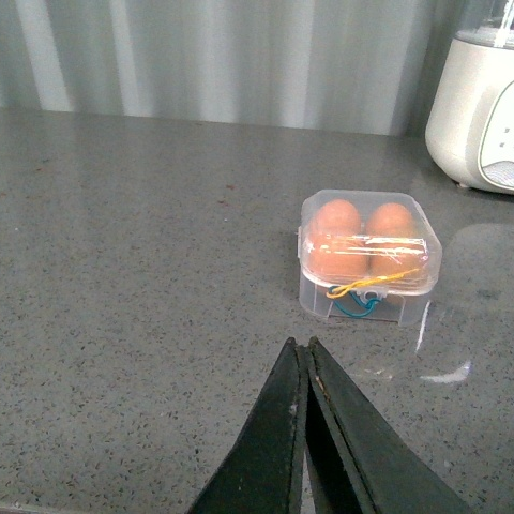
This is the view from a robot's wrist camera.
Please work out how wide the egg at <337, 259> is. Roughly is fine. 4 centimetres
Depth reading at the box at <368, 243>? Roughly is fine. 30 centimetres
